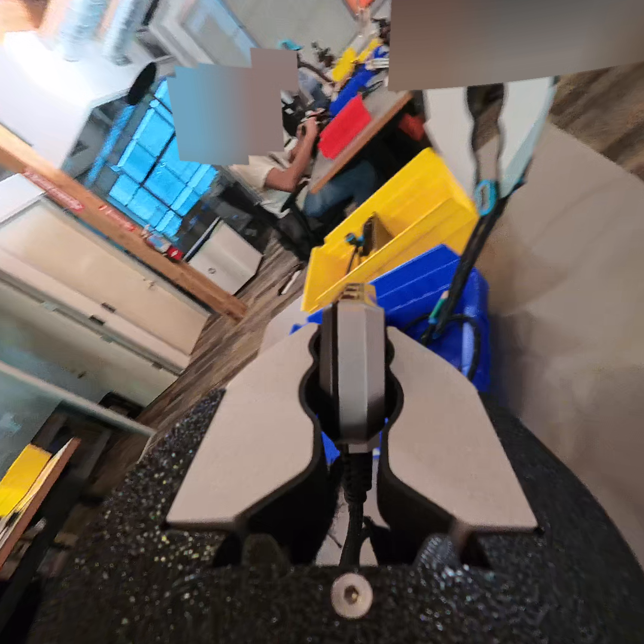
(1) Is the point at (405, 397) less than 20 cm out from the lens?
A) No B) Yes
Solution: B) Yes
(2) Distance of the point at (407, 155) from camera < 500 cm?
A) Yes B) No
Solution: A) Yes
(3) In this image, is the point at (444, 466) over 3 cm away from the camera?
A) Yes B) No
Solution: A) Yes
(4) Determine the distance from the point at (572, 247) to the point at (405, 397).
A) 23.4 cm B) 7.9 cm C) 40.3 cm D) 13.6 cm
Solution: C) 40.3 cm
